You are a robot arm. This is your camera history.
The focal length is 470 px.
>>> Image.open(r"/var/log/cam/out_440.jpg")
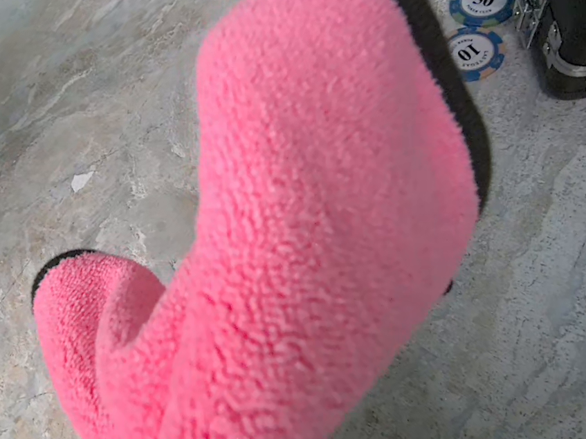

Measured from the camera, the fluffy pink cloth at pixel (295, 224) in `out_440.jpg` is 71 millimetres away.
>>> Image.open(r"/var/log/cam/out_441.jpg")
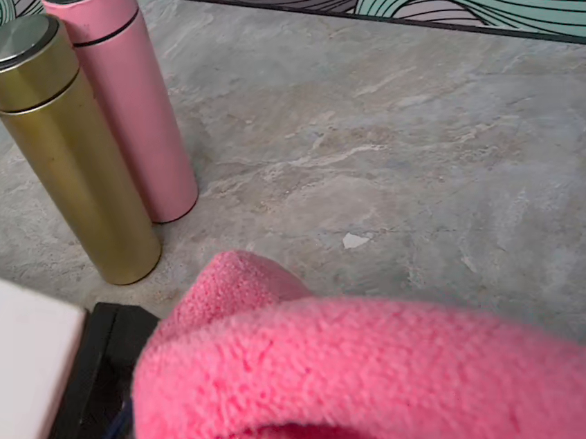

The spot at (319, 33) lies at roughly 635 millimetres from the camera.
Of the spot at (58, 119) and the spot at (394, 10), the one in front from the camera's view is the spot at (58, 119).
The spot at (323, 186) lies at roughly 469 millimetres from the camera.
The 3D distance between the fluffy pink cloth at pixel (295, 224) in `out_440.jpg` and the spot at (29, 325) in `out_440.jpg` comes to 312 millimetres.
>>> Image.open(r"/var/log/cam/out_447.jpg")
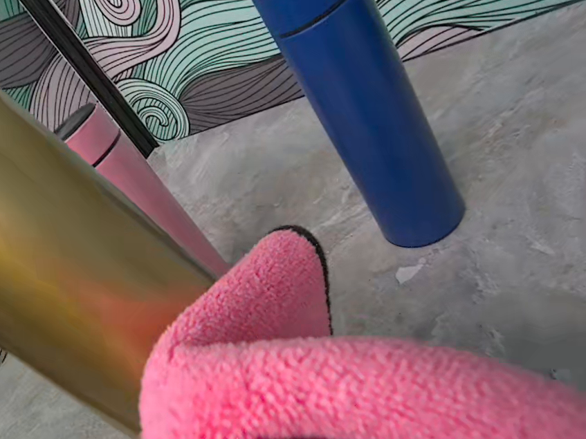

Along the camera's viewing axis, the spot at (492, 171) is 430 millimetres out.
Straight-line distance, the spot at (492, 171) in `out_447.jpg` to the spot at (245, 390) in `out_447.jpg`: 403 millimetres.
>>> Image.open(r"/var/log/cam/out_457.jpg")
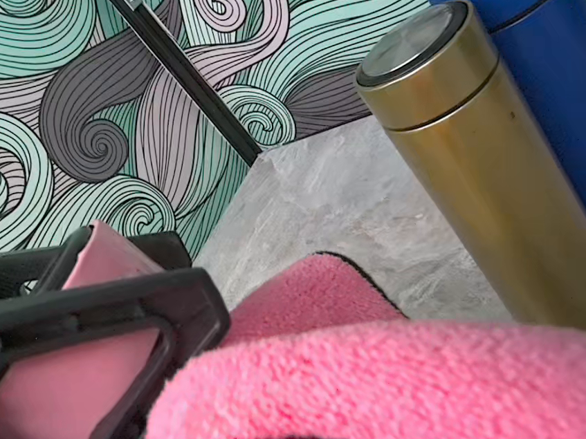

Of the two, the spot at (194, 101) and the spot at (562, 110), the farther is the spot at (194, 101).
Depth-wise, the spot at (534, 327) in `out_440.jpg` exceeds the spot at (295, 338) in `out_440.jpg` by 203 millimetres.
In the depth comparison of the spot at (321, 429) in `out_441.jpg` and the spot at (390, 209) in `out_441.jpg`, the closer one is the spot at (321, 429) in `out_441.jpg`.
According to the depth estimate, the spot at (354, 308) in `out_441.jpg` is 69 millimetres from the camera.
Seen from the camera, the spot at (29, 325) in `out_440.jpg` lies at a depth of 307 millimetres.
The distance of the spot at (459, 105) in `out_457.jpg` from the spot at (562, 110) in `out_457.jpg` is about 85 millimetres.
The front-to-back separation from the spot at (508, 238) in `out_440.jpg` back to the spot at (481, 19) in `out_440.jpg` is 57 millimetres.
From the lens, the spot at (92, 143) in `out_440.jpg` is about 365 millimetres away.
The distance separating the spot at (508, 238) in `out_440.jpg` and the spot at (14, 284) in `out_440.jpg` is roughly 330 millimetres.
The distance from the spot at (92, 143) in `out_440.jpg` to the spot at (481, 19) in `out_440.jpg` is 296 millimetres.
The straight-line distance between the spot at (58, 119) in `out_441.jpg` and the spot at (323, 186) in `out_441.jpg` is 263 millimetres.
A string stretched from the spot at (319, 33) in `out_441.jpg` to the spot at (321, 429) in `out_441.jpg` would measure 625 millimetres.
